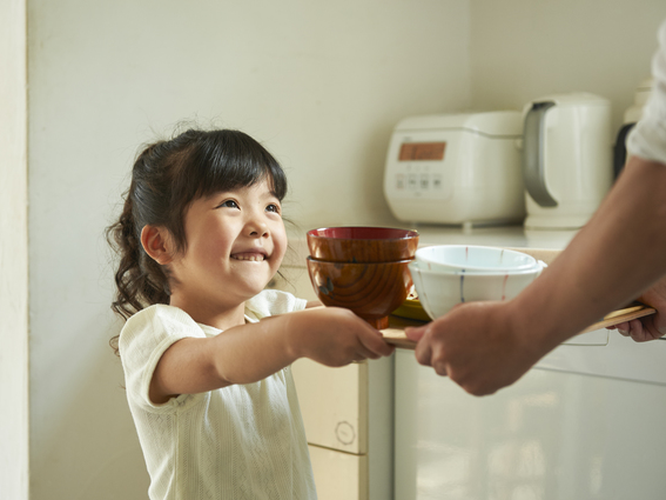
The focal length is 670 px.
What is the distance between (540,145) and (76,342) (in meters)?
1.02

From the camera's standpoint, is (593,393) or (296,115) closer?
(593,393)

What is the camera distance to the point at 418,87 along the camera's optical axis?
1836 millimetres

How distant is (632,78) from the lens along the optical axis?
166 cm

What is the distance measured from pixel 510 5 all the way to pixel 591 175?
640 mm

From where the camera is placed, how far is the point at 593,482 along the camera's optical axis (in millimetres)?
1074

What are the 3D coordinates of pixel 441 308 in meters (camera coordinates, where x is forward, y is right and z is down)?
(0.55, 0.09, 0.05)

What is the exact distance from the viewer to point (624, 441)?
1046 millimetres

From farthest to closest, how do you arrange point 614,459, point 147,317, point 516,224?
point 516,224 → point 614,459 → point 147,317

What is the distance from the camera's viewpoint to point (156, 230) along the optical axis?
2.60 feet

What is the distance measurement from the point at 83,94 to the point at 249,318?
1.70ft

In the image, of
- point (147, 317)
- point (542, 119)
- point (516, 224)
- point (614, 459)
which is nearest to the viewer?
point (147, 317)

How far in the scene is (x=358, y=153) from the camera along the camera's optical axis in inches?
66.4

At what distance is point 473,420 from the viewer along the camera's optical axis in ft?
3.91

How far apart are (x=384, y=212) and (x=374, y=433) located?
0.68 metres

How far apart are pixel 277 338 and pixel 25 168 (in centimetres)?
68

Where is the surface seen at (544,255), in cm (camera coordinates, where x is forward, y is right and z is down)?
(106, 33, 1)

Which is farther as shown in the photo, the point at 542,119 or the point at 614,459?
the point at 542,119

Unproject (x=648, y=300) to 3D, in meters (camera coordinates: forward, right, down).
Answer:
(0.75, 0.35, 0.06)

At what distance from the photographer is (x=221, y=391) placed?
2.61 feet

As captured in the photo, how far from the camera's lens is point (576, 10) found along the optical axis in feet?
5.72

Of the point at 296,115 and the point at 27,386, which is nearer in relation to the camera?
the point at 27,386

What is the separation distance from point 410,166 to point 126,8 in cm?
74
